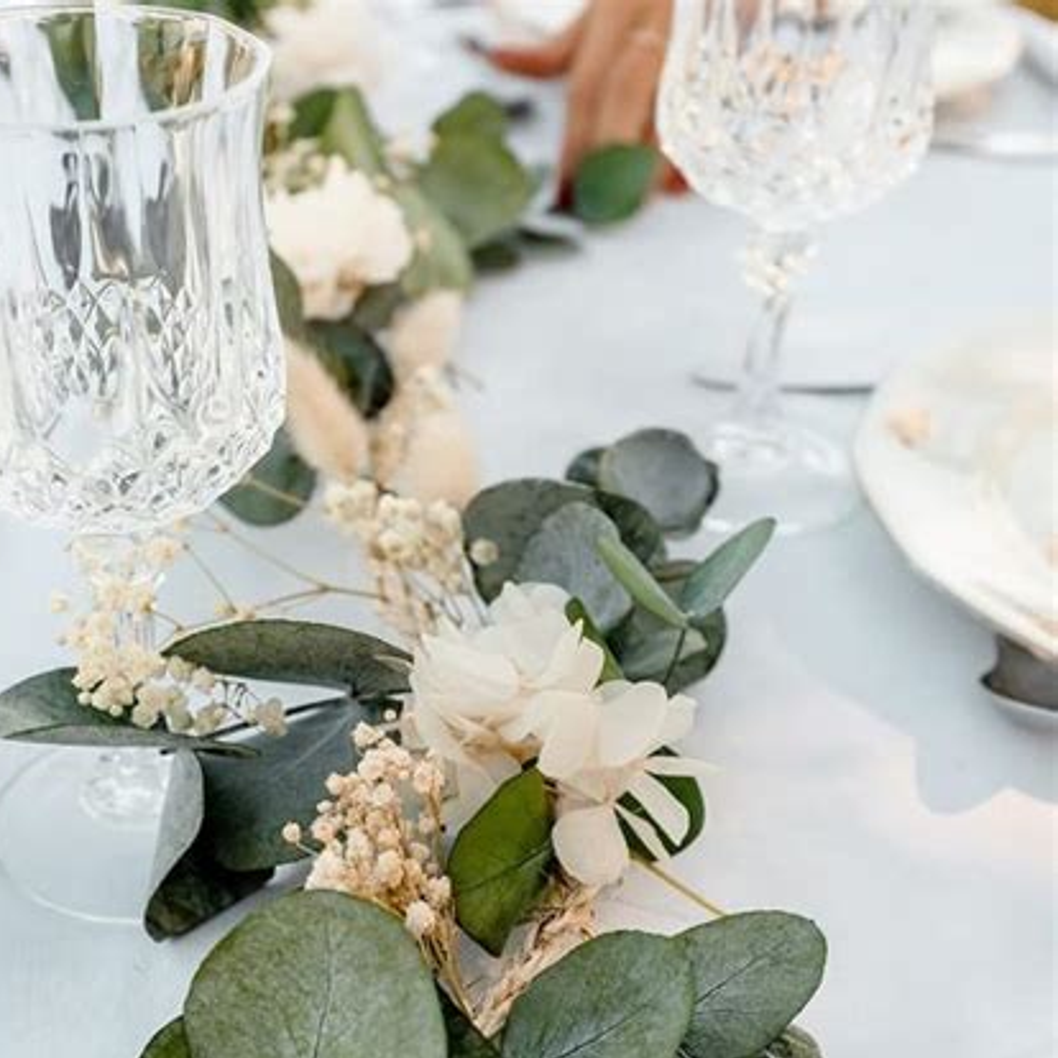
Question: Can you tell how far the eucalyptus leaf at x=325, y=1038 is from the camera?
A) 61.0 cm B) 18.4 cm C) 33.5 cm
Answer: A)

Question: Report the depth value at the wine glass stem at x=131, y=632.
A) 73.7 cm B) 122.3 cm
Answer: A)

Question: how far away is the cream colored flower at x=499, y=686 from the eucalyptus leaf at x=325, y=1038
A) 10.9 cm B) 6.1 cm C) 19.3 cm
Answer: A)

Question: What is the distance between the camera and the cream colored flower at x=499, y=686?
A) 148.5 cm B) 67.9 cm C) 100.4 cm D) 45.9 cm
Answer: B)

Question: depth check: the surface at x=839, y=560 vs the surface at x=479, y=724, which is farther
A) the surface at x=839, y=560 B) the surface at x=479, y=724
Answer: A)

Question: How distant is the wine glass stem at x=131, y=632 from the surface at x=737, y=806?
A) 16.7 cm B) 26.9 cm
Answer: A)

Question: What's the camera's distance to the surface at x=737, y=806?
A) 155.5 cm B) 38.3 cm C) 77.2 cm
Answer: C)

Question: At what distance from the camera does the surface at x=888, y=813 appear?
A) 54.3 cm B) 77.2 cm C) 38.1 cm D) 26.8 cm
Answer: B)

